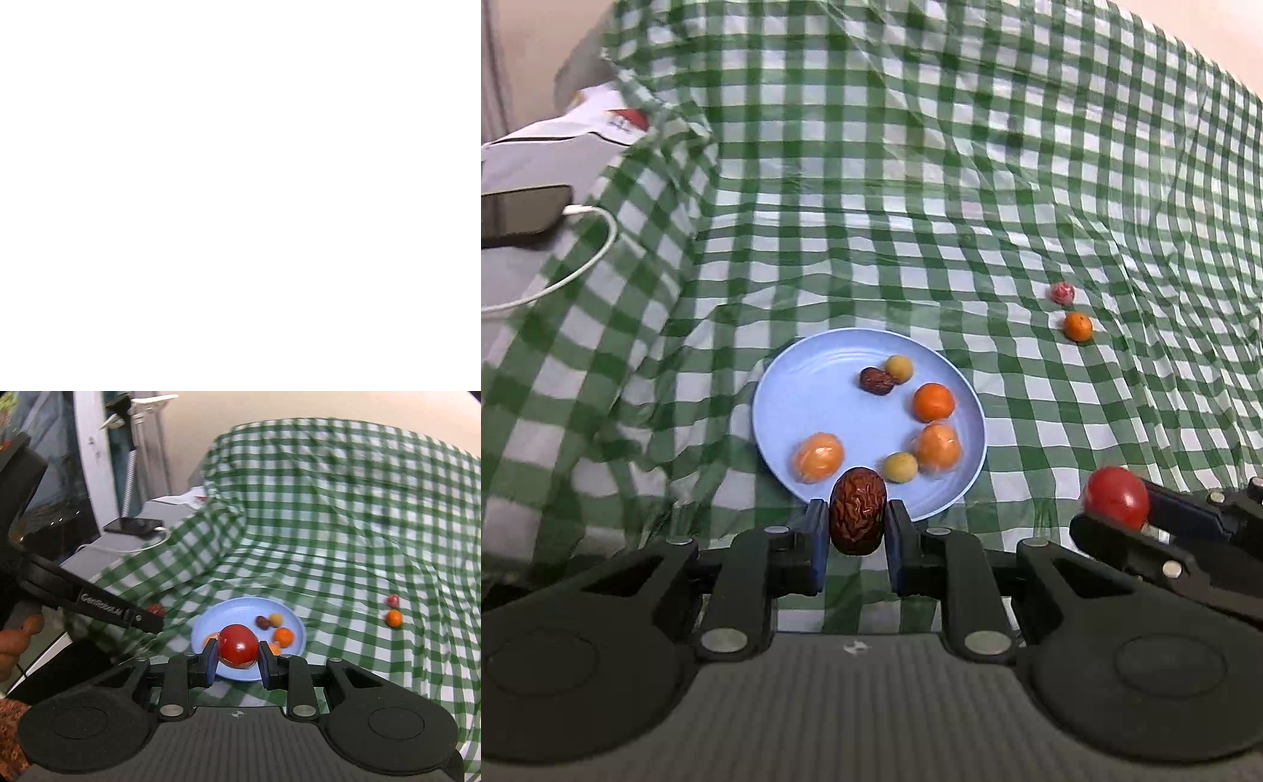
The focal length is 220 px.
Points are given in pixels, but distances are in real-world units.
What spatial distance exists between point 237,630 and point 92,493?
4.052 feet

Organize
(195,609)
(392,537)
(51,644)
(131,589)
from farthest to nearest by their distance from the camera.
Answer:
(51,644)
(392,537)
(195,609)
(131,589)

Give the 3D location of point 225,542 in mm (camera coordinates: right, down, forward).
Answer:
(-42, -152, 681)

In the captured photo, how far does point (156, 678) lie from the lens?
86 mm

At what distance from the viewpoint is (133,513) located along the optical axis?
90.7 cm

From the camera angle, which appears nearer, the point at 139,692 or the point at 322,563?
the point at 139,692

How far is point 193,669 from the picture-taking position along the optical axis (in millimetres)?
94

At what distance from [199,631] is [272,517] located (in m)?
0.475

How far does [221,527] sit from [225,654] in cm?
59.0

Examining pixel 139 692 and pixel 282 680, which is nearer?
pixel 139 692

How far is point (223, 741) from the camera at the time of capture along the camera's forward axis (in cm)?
4.5

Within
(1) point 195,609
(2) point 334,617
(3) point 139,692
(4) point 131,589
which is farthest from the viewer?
(1) point 195,609

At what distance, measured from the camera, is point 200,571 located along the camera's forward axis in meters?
0.555

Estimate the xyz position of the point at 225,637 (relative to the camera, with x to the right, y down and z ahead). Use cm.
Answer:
(-0.9, 2.7, 13.4)

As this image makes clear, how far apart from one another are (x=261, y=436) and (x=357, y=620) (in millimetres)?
663

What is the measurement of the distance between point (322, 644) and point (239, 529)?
48.7 cm

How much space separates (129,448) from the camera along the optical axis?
0.683 m

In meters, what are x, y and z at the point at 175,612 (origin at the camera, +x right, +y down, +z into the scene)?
(-0.138, 0.045, 0.475)

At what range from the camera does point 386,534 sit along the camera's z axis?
22.56 inches

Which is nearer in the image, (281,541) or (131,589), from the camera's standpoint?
(131,589)

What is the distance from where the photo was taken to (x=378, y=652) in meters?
0.348

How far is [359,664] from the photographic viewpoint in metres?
0.334

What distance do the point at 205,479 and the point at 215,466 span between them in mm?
80
